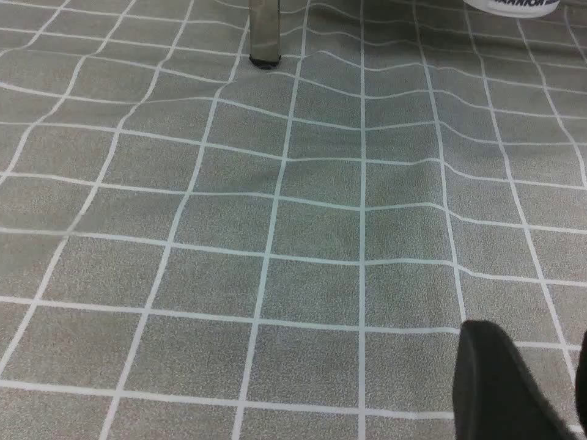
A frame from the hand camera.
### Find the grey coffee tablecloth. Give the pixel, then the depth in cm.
(x=313, y=244), 28 centimetres

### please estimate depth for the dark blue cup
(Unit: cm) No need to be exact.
Not in view

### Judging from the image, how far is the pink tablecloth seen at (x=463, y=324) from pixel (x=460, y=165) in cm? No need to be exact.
Not visible

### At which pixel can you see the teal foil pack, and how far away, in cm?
Not in frame

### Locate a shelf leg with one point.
(x=265, y=31)

